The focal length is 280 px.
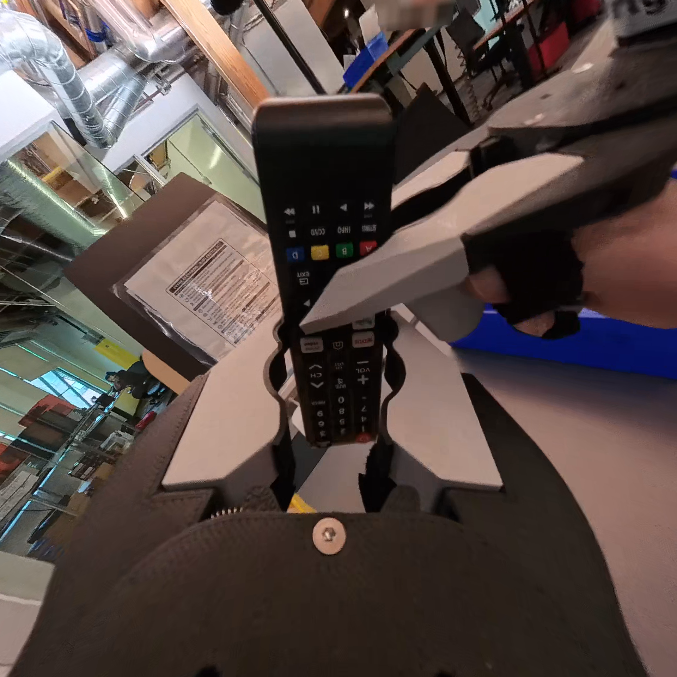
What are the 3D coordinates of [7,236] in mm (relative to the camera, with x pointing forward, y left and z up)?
(3214, 3740, 1155)

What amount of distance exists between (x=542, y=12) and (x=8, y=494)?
23.790 ft

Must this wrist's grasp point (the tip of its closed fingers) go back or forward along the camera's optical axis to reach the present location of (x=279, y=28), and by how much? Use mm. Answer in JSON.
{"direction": "forward", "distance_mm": 1369}

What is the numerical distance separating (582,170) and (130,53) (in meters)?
3.985

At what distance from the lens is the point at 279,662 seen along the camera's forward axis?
0.038 metres

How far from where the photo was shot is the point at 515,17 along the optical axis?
2.724 meters

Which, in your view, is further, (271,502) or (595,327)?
(595,327)

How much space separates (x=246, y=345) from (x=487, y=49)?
17.296 feet

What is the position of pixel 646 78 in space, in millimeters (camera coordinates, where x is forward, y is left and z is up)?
(87, -95, 80)

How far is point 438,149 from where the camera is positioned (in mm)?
1023

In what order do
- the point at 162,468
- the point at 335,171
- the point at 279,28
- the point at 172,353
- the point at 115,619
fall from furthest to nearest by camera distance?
the point at 279,28
the point at 172,353
the point at 335,171
the point at 162,468
the point at 115,619

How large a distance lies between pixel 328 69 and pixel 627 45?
20.821 ft

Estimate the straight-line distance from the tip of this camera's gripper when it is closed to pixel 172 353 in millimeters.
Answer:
399

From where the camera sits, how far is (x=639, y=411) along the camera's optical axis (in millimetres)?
272

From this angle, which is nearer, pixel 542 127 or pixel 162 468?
pixel 162 468

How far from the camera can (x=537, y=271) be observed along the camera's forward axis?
0.327ft

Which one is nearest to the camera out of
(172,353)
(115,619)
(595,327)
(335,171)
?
(115,619)

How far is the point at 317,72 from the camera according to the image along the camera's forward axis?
4657mm

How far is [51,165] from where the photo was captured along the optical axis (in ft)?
9.761

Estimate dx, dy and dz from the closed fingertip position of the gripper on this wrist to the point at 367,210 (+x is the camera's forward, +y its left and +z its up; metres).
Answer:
(-0.056, -0.011, 0.029)

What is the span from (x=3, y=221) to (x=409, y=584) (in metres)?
4.823

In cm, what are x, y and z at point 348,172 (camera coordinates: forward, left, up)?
(9.1, -0.3, 5.3)

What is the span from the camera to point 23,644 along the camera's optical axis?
6.713ft

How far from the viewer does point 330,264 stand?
106mm

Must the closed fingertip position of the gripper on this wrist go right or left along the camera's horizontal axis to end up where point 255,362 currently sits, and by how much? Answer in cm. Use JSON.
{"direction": "left", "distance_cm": 2.8}

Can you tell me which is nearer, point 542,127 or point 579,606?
point 579,606

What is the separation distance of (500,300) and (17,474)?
4048 mm
